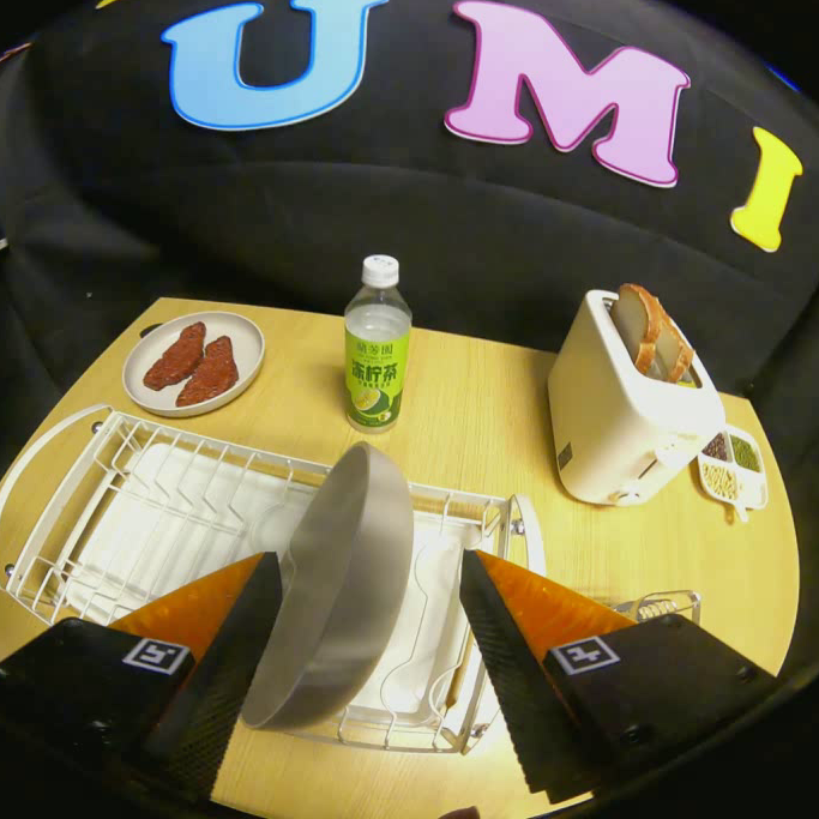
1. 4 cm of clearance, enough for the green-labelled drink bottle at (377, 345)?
No.
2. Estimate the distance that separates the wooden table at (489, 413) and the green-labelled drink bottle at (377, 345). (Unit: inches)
Approximately 7.6 in.
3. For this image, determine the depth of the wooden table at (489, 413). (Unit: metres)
Approximately 0.447 m.
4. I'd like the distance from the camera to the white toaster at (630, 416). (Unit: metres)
Approximately 0.270 m.
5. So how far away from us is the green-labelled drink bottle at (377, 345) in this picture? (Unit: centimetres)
Approximately 32.2 cm.
